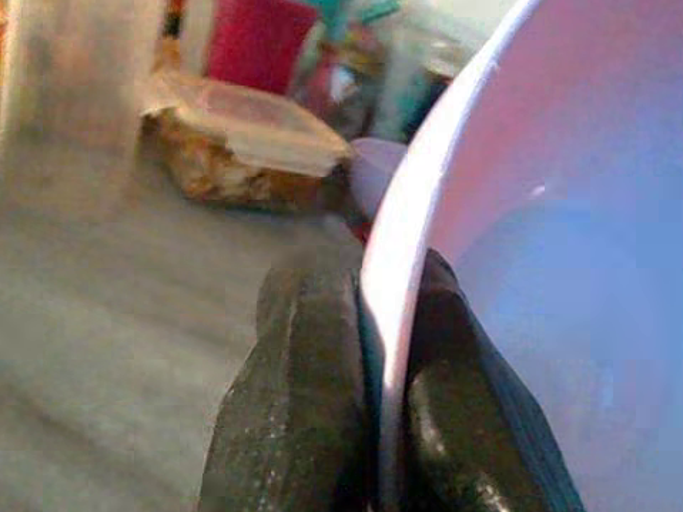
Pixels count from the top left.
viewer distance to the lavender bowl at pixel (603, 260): 13.5 centimeters
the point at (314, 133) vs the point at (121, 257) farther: the point at (314, 133)
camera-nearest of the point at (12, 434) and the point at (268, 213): the point at (12, 434)
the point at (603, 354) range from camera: 14.0 centimeters
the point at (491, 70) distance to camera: 6.8 centimeters
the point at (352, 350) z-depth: 6.6 centimeters
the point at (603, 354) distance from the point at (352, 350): 9.6 centimeters
